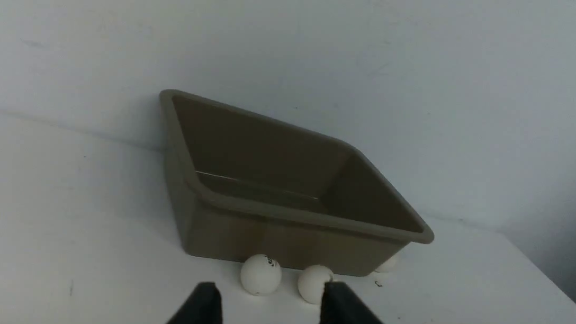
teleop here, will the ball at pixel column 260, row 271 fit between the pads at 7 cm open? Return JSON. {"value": true}
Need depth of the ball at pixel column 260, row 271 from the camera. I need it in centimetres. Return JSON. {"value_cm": 44.8}
